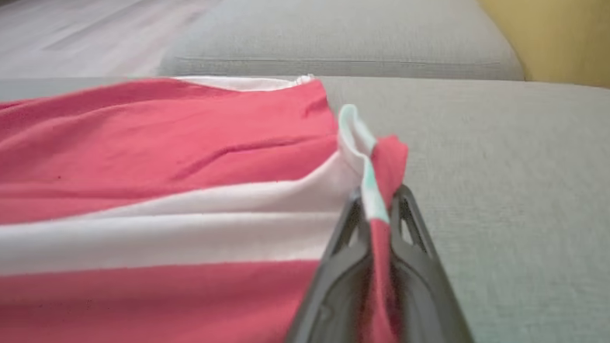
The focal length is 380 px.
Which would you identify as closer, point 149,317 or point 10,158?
point 149,317

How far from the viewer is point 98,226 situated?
0.165m

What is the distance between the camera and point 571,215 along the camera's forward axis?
197 mm

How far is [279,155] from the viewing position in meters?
0.218

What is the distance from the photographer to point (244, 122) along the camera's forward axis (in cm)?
26.4

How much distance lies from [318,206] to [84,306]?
95 mm

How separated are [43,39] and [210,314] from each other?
2.064m

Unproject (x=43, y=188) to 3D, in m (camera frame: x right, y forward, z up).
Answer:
(-0.127, 0.211, -0.008)

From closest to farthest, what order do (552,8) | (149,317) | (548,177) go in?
(149,317) → (548,177) → (552,8)

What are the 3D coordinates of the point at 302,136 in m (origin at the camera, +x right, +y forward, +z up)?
(-0.001, 0.239, 0.022)

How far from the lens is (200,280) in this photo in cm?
15.4

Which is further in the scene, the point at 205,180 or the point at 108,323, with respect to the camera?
the point at 205,180

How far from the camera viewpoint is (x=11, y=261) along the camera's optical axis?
0.162 meters

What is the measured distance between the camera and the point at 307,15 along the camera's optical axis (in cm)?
61.3

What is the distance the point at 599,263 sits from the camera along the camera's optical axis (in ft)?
0.557

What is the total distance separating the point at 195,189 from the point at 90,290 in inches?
2.39

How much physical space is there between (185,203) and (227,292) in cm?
4.8

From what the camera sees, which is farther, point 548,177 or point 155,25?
point 155,25

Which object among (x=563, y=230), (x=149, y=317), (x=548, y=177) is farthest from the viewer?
(x=548, y=177)

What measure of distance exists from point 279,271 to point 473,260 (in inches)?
3.86

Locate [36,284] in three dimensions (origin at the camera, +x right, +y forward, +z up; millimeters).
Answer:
(-99, 160, -42)

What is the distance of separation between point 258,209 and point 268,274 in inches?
1.34

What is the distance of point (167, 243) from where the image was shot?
0.161 metres
